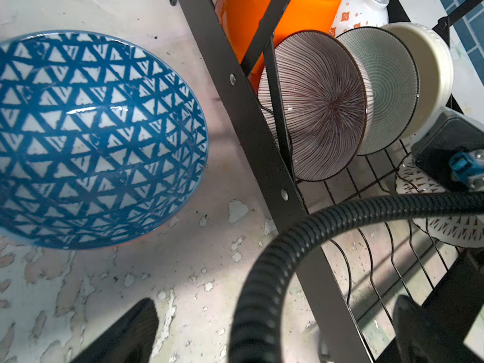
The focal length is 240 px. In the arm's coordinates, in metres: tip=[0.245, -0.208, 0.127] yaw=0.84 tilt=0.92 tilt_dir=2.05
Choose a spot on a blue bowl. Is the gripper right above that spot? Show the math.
Blue bowl: pixel (72, 130)
Where the gripper would land: (206, 288)
Offset right in the picture ≈ -0.105 m
Offset up in the picture ≈ 0.096 m
Picture right, in the arm's axes = (cos(yaw), sin(yaw)) = (cos(0.84), sin(0.84)) = (0.667, 0.745)
Picture up, in the arm's axes = (-sin(yaw), cos(yaw)) = (-0.745, 0.667)
Move = offset right × picture right + offset up × picture up = -0.105 × (0.667, 0.745) + 0.096 × (-0.745, 0.667) = (-0.142, -0.014) m
New position = tip + move = (0.245, -0.208) + (-0.142, -0.014) = (0.103, -0.222) m
Distance to move = √((-0.142)² + (-0.014)²) = 0.143 m
Lined up (within 0.02 m)? 0.143 ≥ 0.02, so no
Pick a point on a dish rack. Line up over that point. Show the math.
Dish rack: pixel (381, 261)
Where the gripper would land: (206, 288)
Offset right in the picture ≈ 0.192 m
Offset up in the picture ≈ 0.019 m
Picture right, in the arm's axes = (cos(yaw), sin(yaw)) = (cos(0.84), sin(0.84)) = (0.667, 0.745)
Picture up, in the arm's axes = (-sin(yaw), cos(yaw)) = (-0.745, 0.667)
Move = offset right × picture right + offset up × picture up = 0.192 × (0.667, 0.745) + 0.019 × (-0.745, 0.667) = (0.114, 0.156) m
New position = tip + move = (0.245, -0.208) + (0.114, 0.156) = (0.359, -0.052) m
Distance to move = √(0.114² + 0.156²) = 0.193 m
Lined up to begin with (within 0.02 m)? 0.193 ≥ 0.02, so no
